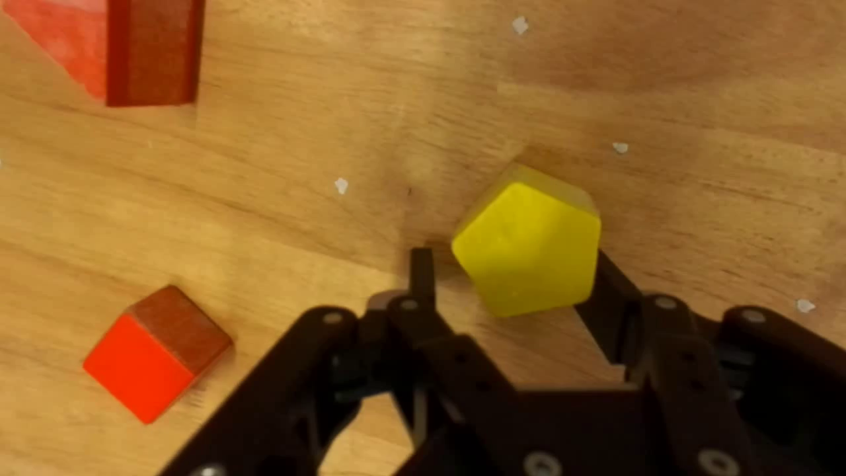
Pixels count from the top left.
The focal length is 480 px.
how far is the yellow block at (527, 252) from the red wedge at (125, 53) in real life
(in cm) around 13.1 centimetres
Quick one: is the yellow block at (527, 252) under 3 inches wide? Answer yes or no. yes
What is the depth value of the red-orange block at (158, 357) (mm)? around 177 millimetres
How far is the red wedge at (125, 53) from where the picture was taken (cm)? around 14.2 centimetres
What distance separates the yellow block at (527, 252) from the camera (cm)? around 14.1 centimetres
